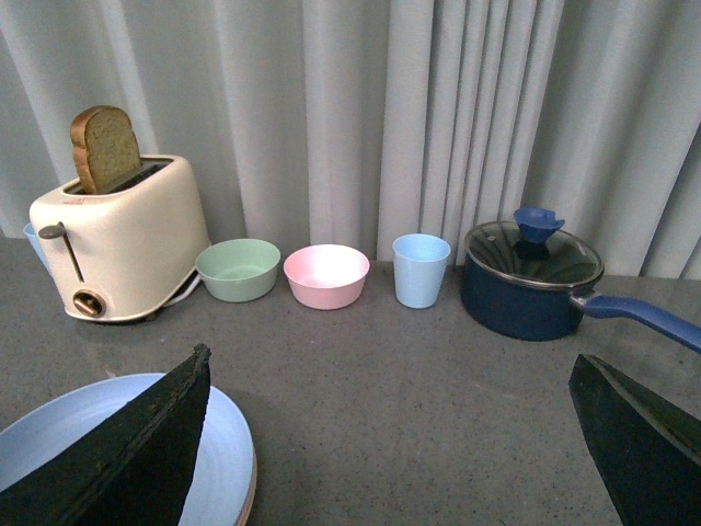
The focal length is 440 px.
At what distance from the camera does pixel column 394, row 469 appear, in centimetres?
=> 37.8
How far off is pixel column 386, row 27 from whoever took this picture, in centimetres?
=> 55.6
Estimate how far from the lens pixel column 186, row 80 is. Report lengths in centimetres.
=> 61.9
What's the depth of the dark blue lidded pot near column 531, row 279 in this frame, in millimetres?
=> 494
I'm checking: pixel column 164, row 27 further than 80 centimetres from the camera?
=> no
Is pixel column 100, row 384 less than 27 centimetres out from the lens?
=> no
